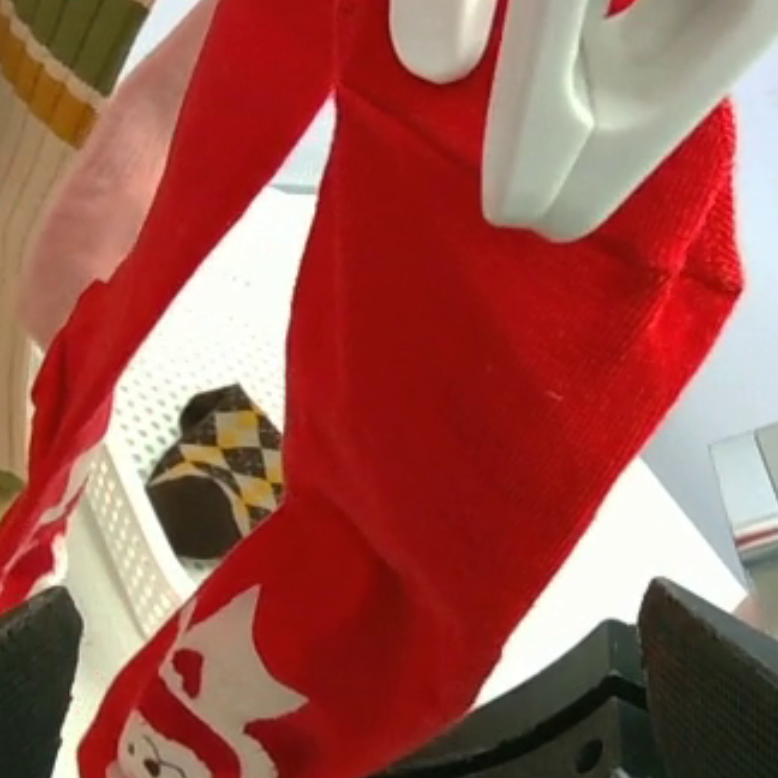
Question: If you guide a person sharing the camera's view toward the white plastic clip at x=601, y=92 by clock directions, with 12 straight ahead, is it closer to 3 o'clock or 9 o'clock?
Answer: 3 o'clock

Question: Cropping in from just one edge, from which edge, top or bottom, would the red sock at x=483, y=373 survive longer than the white plastic clip at x=601, y=92?
Answer: top

